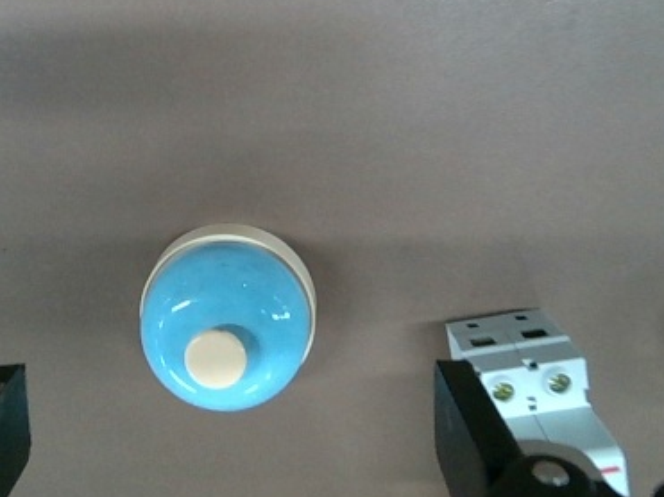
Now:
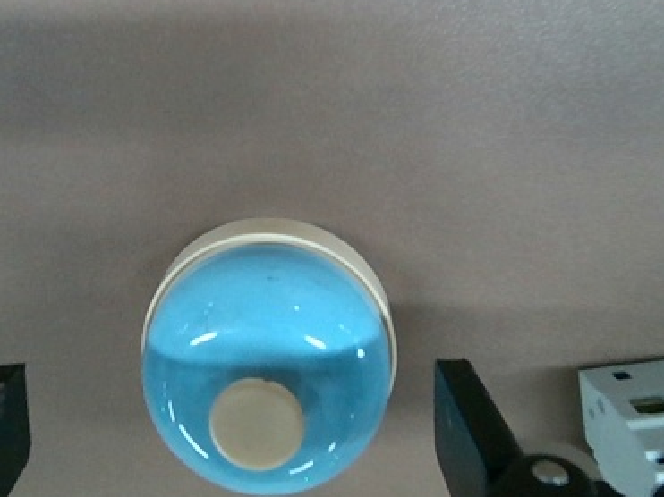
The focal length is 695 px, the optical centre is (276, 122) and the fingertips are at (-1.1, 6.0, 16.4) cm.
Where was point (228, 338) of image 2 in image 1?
[197, 306]
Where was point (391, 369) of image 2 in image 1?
[311, 325]
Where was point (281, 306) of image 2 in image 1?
[234, 283]
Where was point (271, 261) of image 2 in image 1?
[226, 253]
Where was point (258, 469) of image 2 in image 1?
[219, 390]
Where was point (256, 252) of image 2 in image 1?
[215, 248]
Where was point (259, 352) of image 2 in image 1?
[218, 314]
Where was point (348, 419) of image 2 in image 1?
[280, 357]
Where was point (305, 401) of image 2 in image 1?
[248, 344]
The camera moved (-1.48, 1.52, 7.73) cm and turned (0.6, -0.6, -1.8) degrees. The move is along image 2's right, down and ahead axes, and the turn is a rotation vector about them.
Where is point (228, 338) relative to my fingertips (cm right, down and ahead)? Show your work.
In image 1: (197, 306)
Lens distortion: small
Without the rotation = (197, 306) rotated by (-0.6, 0.6, 1.8) degrees = (198, 311)
Disparity in x = 198 - 228 = -30 px
Pixels from centre = 198 - 276 = -78 px
Depth = (focal length · move right - pixels from centre · move ahead) / disparity = (695 · (-1.48) - (-78) · 7.73) / (-30) = (-1028.6 - (-602.94)) / (-30) = -425.66 / (-30) = 14.2 cm
Right of the camera = (x - centre x) · depth / focal length = (228 - 276) · 14.2 / 695 = -1.0 cm
Down from the camera = (y - centre y) · depth / focal length = (338 - 122) · 14.2 / 695 = 4.4 cm
Offset = (right, down, depth) - fingertips = (-1.0, 4.4, 14.2) - (-1.1, 6.0, 16.4) = (0.1, -1.6, -2.2) cm
Would the fingertips close on that exact spot? maybe
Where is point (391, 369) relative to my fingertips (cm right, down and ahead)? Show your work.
In image 1: (311, 325)
Lens distortion: small
Without the rotation = (311, 325) rotated by (-0.6, 0.6, 1.8) degrees = (312, 334)
Disparity in x = 312 - 391 = -79 px
Pixels from centre = 312 - 276 = 36 px
Depth = (focal length · move right - pixels from centre · move ahead) / disparity = (695 · (-1.48) - 36 · 7.73) / (-79) = (-1028.6 - 278.28) / (-79) = -1306.88 / (-79) = 16.5 cm
Right of the camera = (x - centre x) · depth / focal length = (391 - 276) · 16.5 / 695 = 2.7 cm
Down from the camera = (y - centre y) · depth / focal length = (369 - 122) · 16.5 / 695 = 5.9 cm
Offset = (right, down, depth) - fingertips = (2.7, 5.9, 16.5) - (-1.1, 6.0, 16.4) = (3.8, -0.1, 0.1) cm
Would the fingertips close on that exact spot? maybe
